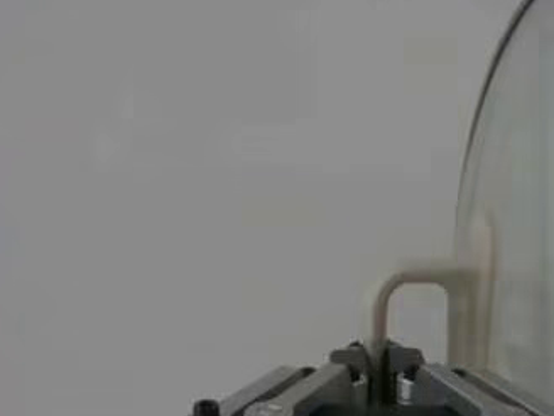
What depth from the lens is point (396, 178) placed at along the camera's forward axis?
572 mm

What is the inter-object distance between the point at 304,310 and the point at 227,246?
109mm

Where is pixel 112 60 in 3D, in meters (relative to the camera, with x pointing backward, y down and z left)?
(-0.614, -0.155, 0.170)

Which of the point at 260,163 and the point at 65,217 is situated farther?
the point at 65,217

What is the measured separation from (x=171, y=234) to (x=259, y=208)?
10.0 centimetres

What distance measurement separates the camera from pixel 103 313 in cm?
64.5

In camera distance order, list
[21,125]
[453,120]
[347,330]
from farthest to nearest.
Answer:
[21,125] → [347,330] → [453,120]

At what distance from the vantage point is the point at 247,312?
0.614 m

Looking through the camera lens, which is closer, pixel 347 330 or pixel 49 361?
pixel 347 330

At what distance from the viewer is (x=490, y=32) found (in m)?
0.541

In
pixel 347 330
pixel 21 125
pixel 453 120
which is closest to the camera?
pixel 453 120

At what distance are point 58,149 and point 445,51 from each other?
424 mm

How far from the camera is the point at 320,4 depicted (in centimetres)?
56.9

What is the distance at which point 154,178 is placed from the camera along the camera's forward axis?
0.618 metres

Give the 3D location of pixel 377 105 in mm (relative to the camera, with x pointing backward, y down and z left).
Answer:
(-568, -106, -105)

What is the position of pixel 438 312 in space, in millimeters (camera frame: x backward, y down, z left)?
(-578, 111, -173)

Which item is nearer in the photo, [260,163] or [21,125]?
[260,163]

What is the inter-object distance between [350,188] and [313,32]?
0.164 metres

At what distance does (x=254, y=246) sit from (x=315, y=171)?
0.339 feet

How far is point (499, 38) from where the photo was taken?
0.540 meters

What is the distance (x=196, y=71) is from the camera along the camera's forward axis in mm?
599

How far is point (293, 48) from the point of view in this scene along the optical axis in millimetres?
578

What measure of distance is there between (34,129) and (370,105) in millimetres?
363
